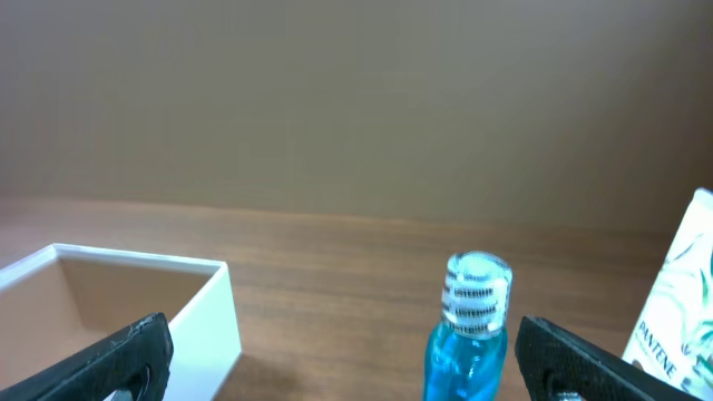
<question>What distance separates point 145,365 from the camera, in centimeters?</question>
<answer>8.2 cm</answer>
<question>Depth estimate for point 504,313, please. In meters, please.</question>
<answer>0.177 m</answer>
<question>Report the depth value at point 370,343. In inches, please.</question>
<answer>14.4 in</answer>
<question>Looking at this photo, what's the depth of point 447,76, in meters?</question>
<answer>0.532 m</answer>
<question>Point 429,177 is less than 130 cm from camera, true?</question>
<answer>yes</answer>
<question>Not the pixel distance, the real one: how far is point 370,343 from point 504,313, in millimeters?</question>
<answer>216 mm</answer>
